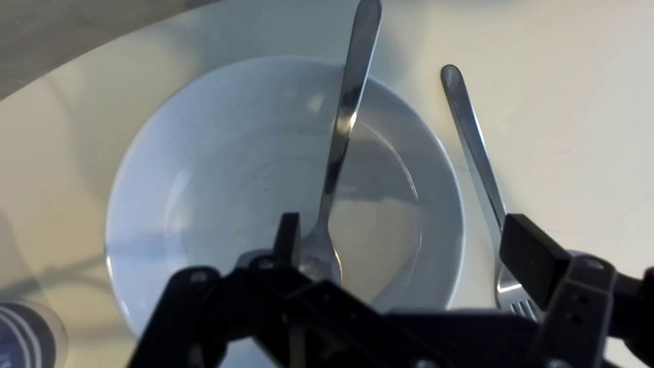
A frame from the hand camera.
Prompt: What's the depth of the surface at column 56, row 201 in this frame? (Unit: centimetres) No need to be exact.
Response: 24 cm

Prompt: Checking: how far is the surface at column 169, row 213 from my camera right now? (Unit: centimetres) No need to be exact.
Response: 22 cm

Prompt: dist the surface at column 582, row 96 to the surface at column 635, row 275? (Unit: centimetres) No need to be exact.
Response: 12 cm

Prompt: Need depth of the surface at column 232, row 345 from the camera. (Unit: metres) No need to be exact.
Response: 0.21 m

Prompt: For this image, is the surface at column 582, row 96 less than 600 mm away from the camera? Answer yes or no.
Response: yes

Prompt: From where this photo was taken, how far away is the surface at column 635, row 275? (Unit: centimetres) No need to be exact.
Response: 24 cm

